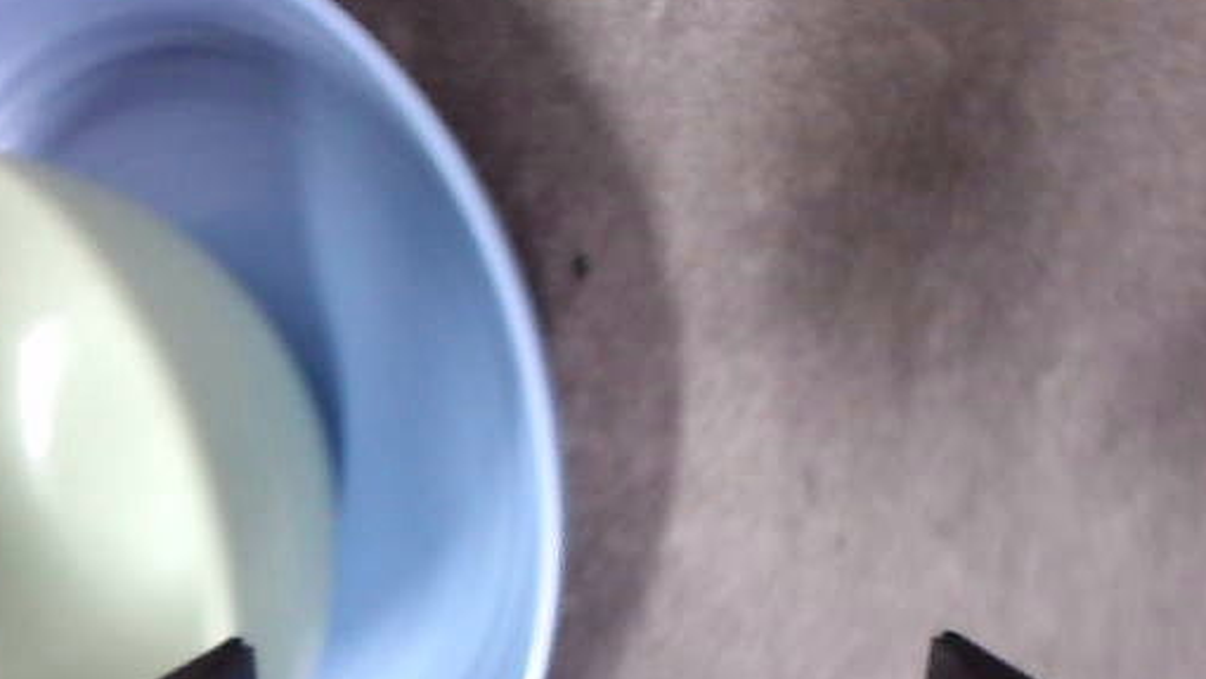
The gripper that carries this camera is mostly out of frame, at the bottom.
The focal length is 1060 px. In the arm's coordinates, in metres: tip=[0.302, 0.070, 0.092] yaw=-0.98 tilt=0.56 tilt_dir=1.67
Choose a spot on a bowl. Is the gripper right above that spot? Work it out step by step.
Bowl: at (27, 490)
Where the gripper would land: (781, 551)
Error right in the image: about -0.166 m
Error up in the image: about -0.003 m
Image right, in the arm's axes = (cos(yaw), sin(yaw)) = (cos(-0.98), sin(-0.98)) = (0.557, -0.830)
Image up, in the arm's axes = (-sin(yaw), cos(yaw)) = (0.830, 0.557)
Move = error right * image right + error up * image up = -0.166 * (0.557, -0.830) + (-0.003) * (0.830, 0.557) = (-0.095, 0.136) m
Target = tip + move = (0.302, 0.070) + (-0.095, 0.136) = (0.207, 0.206) m
Distance to move = sqrt((-0.095)^2 + 0.136^2) = 0.166 m
Lined up (within 0.02 m)? 0.166 >= 0.02, so no
